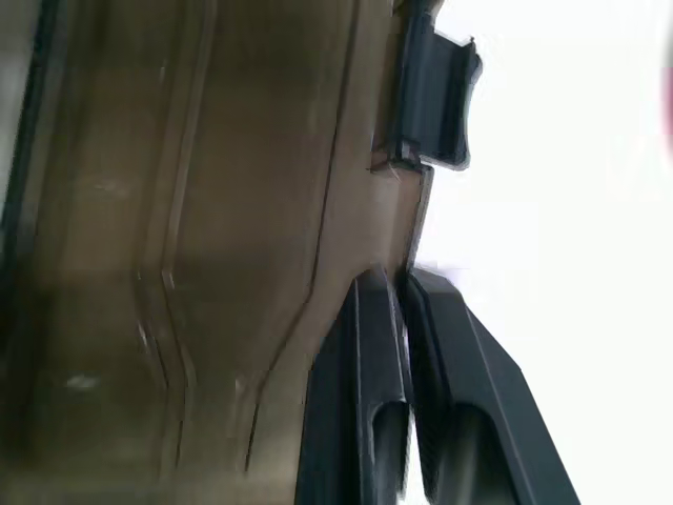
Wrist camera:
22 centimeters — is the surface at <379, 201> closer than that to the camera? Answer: Yes.
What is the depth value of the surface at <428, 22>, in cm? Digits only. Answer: 10.0
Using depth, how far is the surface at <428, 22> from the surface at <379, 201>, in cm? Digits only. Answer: 4.5
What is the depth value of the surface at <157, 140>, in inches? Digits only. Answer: 3.5
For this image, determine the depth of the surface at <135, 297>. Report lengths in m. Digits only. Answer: 0.089
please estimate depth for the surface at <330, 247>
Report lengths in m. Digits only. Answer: 0.101
